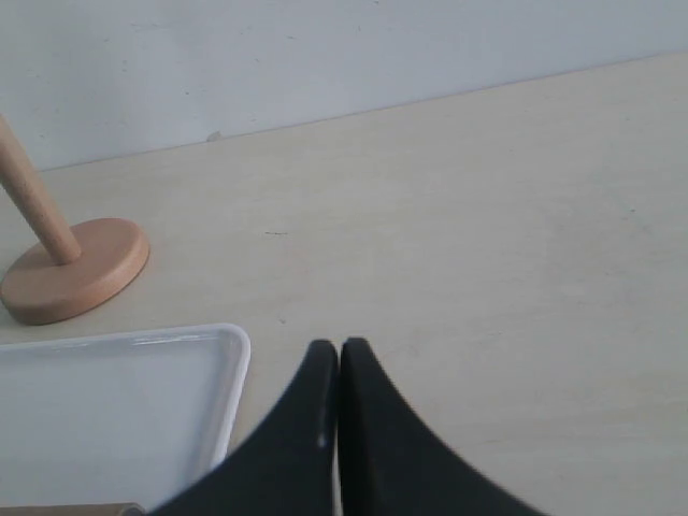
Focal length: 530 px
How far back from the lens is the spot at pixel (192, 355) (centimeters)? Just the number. 39
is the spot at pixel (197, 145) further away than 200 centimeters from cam nope
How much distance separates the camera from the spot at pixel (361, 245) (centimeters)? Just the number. 45
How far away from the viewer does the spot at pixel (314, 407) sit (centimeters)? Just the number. 9
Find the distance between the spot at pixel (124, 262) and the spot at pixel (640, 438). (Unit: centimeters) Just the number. 41
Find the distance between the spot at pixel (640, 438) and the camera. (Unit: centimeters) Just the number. 27
